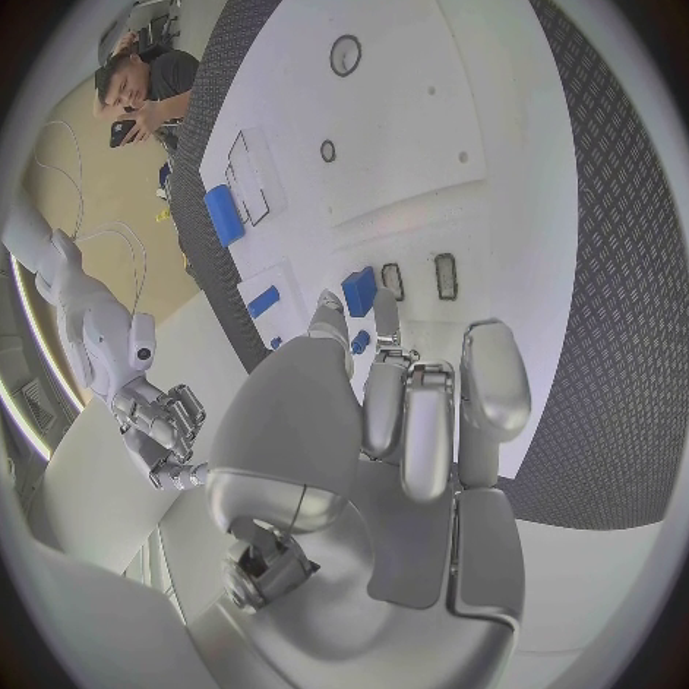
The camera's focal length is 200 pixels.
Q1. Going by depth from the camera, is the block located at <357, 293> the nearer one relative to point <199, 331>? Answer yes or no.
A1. yes

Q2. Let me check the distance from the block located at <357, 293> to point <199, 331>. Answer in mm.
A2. 1543

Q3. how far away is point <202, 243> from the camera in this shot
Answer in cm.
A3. 36.0

